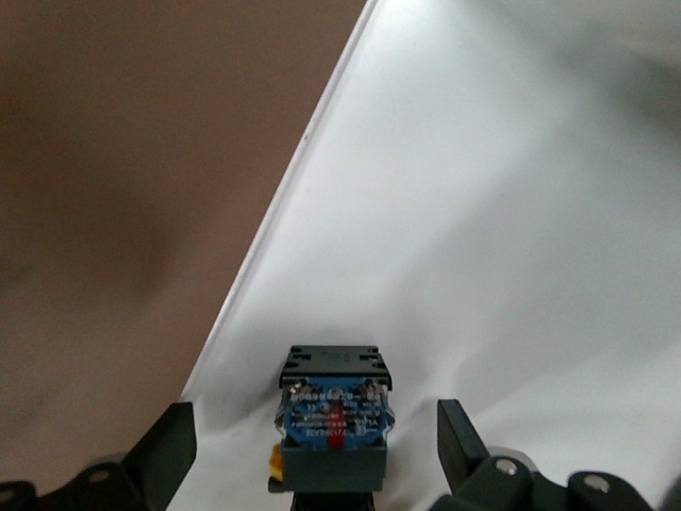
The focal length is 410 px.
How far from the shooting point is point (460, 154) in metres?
0.149

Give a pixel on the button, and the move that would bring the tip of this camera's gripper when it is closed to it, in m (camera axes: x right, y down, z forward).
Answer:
(333,422), offset (0.008, -0.007, -0.033)

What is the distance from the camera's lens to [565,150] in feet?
0.493

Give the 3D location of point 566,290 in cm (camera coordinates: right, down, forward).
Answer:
(8.7, 1.3, 15.9)

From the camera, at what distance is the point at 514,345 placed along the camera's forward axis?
163 millimetres

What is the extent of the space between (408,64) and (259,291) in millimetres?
98

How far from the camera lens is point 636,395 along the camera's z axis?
168 mm

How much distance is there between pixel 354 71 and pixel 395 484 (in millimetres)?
164

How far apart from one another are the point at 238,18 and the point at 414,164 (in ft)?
0.262

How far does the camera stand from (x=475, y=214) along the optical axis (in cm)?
15.3

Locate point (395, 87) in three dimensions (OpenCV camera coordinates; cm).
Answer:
(1.8, -6.0, 14.5)

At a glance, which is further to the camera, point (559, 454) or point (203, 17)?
point (559, 454)

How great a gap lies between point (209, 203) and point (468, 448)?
0.388 feet

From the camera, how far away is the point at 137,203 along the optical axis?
0.500 feet

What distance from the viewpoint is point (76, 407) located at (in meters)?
0.165

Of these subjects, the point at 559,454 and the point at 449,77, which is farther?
the point at 559,454

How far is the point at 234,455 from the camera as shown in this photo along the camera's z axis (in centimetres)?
16.7
